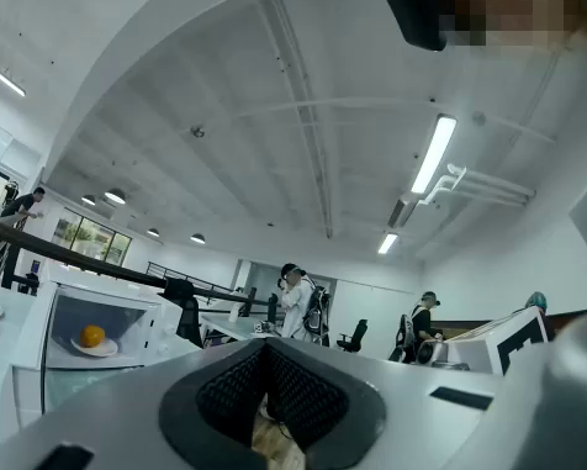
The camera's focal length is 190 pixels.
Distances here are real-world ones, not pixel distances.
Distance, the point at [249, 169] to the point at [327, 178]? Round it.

5 ft

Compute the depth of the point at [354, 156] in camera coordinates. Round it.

10 ft

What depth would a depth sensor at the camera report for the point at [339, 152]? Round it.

10 ft

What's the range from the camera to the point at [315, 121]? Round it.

8 ft

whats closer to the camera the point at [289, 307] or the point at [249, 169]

the point at [289, 307]

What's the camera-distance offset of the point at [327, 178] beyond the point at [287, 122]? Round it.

3 ft

